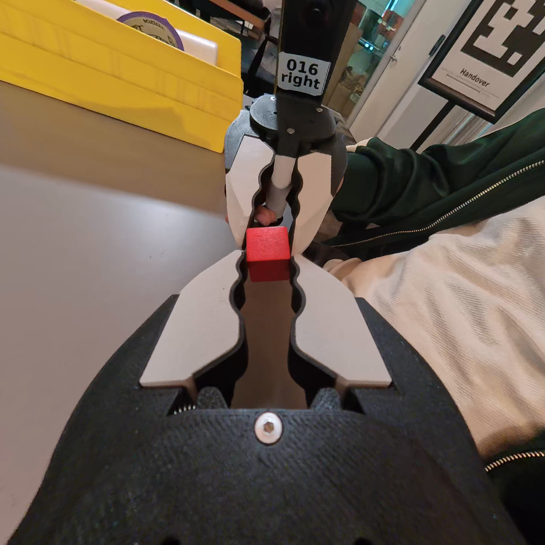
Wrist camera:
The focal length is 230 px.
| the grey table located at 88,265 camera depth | 18 cm |
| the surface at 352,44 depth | 316 cm |
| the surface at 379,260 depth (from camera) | 31 cm |
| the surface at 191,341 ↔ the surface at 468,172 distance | 42 cm |
